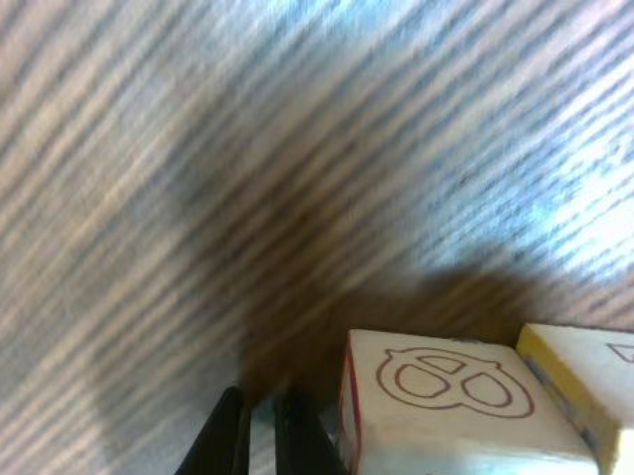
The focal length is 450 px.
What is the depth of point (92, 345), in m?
0.10
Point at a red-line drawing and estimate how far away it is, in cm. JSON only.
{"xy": [456, 368], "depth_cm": 7.2}
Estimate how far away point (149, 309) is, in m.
0.10
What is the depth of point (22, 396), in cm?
10.9
